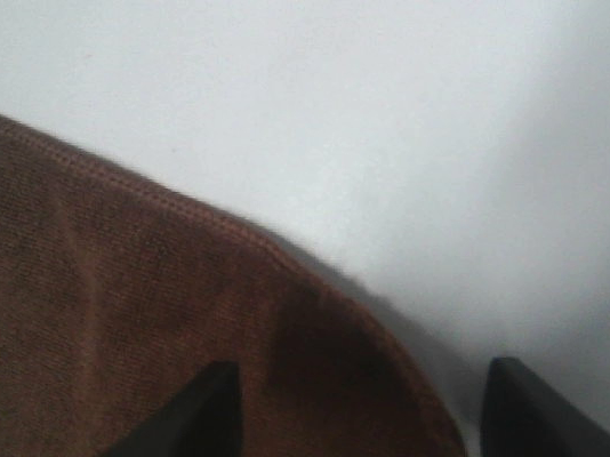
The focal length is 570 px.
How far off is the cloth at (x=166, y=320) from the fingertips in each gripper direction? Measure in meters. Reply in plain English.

Go 0.050 m to the left, 0.003 m up and 0.033 m forward.

